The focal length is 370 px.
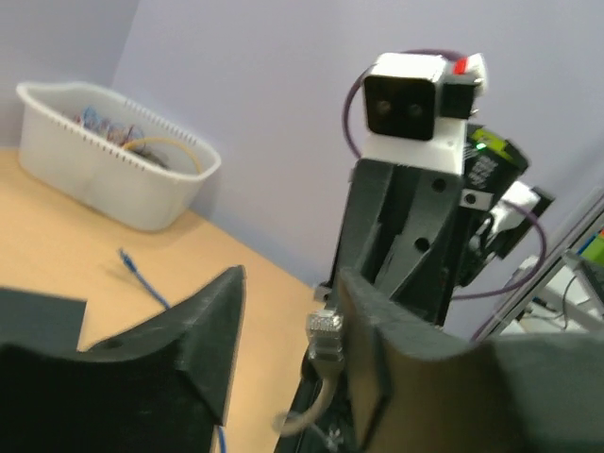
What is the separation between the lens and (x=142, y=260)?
63.8 centimetres

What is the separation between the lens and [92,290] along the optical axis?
0.53m

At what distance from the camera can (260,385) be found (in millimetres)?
545

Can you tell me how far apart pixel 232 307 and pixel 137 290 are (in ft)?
1.67

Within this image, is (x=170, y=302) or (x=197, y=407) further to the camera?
(x=170, y=302)

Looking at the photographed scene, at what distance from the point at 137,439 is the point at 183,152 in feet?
2.84

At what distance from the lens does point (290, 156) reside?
837mm

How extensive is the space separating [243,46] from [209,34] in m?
0.08

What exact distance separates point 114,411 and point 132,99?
3.161 feet

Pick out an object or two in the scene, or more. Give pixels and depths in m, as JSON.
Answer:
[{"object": "plug", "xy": [324, 332], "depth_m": 0.136}]

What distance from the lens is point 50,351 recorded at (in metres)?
0.39

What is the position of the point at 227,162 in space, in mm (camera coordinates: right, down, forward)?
(-181, -163, 871)

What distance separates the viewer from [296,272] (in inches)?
36.17

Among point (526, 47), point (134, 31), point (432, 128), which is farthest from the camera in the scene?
point (134, 31)

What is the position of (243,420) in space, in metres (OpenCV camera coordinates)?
(-0.080, 0.246, 0.479)

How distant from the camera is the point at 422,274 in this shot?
0.647ft

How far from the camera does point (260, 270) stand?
2.706 feet

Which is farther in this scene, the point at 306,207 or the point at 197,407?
the point at 306,207
